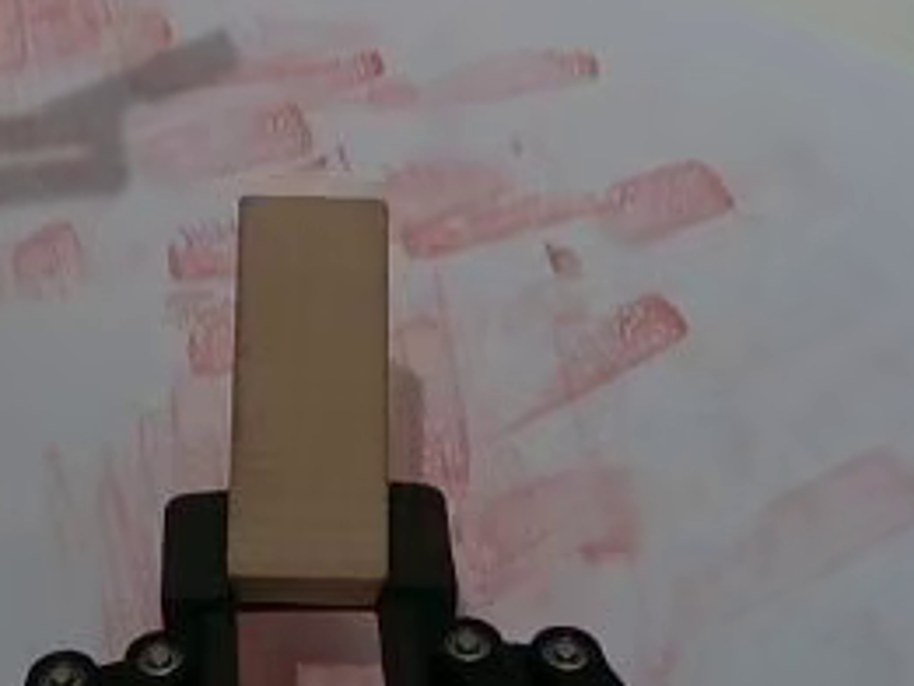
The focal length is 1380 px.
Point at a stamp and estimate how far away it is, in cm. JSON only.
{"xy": [313, 386], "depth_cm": 16.4}
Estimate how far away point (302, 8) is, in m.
0.253
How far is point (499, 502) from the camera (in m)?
0.208
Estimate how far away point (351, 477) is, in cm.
16.0
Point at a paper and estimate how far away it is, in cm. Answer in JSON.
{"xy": [831, 288], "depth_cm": 21.7}
